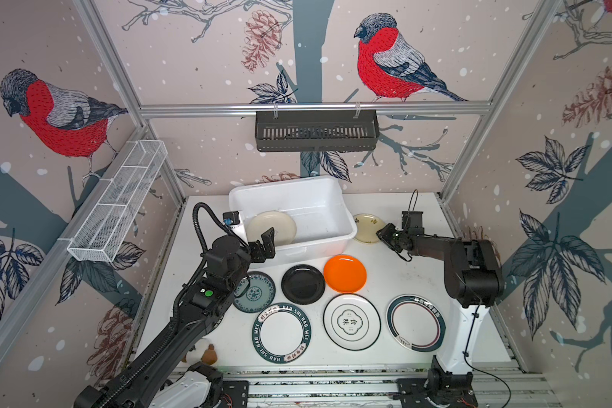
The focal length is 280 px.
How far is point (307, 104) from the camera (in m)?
0.96
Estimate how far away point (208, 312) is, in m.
0.53
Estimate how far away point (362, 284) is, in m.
0.95
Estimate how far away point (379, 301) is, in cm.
91.1
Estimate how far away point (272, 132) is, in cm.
96.8
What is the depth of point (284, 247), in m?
0.90
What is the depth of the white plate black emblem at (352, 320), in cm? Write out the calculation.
Real size ≈ 18.6 cm
Opposite edges: (331, 341), (372, 300)
Apparent size = sqrt((372 - 331)^2 + (341 - 300)^2) = 58 px
Depth = focal length * real size / apparent size = 280 * 18.6 / 58 = 89.8 cm
